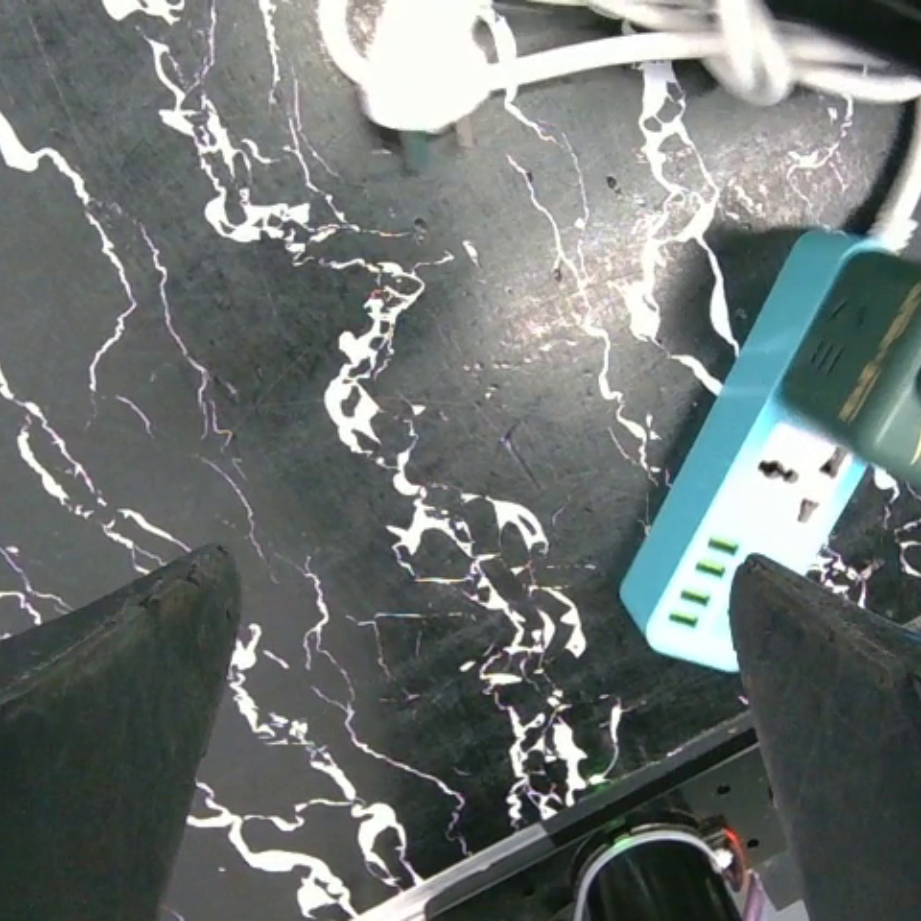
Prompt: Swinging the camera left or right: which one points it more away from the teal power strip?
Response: left

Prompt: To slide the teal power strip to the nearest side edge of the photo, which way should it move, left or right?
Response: right

